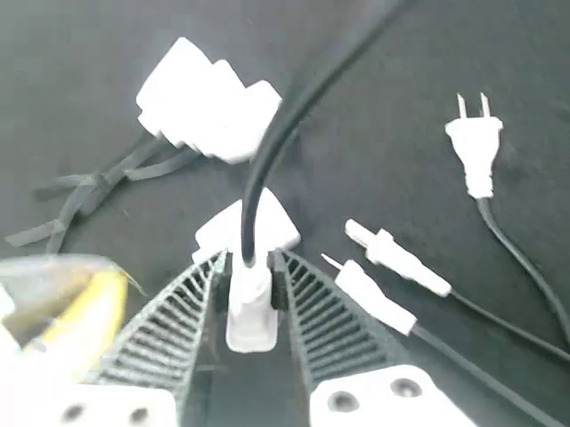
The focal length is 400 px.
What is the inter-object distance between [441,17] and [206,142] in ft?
0.522

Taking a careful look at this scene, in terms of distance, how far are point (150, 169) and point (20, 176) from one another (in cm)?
10.4

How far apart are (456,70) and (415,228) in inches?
3.76

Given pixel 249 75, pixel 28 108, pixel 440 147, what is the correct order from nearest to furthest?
pixel 440 147 → pixel 249 75 → pixel 28 108

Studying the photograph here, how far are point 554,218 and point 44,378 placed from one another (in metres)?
0.242

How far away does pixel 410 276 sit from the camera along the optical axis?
204 millimetres

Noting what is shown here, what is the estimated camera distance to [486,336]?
0.193 metres

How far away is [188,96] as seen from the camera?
9.33 inches

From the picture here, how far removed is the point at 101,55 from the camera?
11.77 inches

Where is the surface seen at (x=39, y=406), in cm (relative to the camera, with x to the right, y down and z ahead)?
(-4.3, 3.5, 7.2)

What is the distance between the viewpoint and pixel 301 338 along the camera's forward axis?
0.094m

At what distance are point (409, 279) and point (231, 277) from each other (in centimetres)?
11.7

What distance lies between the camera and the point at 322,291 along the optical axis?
110mm

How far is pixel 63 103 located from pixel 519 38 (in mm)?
301

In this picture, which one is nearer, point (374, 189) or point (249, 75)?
point (374, 189)

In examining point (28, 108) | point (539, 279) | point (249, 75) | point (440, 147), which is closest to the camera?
point (539, 279)

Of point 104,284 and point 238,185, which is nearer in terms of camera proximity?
point 104,284

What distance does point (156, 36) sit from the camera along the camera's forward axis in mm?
291

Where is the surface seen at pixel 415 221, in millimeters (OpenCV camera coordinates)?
(72, 7, 215)

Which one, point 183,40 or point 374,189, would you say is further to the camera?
point 183,40

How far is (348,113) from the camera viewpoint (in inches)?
9.46

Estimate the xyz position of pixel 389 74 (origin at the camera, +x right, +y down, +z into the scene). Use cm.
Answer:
(6.5, -8.0, 24.1)

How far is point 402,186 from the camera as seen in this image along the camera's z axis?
0.222 meters
